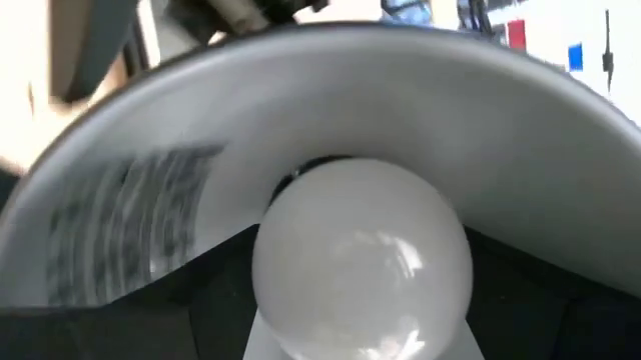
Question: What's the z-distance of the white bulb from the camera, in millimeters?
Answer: Approx. 77mm.

